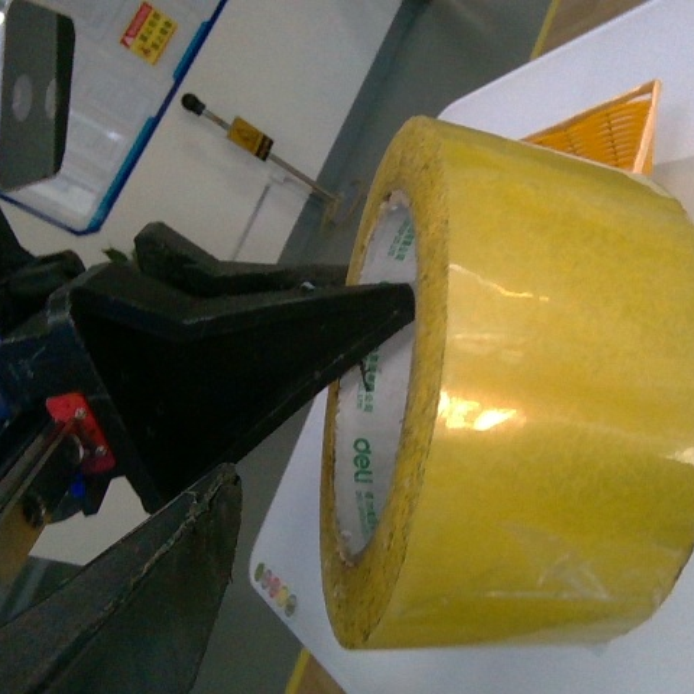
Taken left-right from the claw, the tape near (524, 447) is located 5 mm to the right.
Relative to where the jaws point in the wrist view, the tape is 19 mm up.
